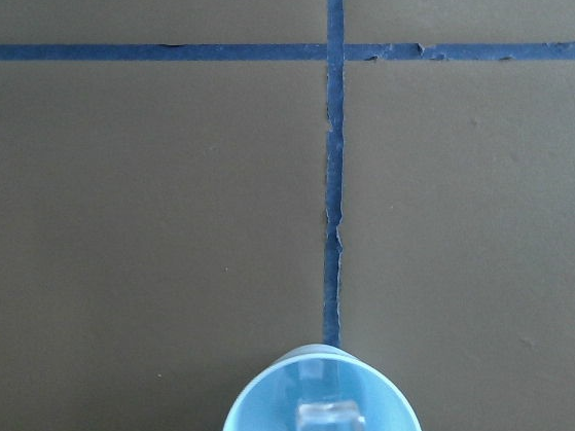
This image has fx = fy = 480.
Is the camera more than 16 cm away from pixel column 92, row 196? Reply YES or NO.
YES
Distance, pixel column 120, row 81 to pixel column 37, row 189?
8.0 cm
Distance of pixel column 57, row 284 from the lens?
27.3 cm
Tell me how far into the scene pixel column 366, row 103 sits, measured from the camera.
27.5 cm
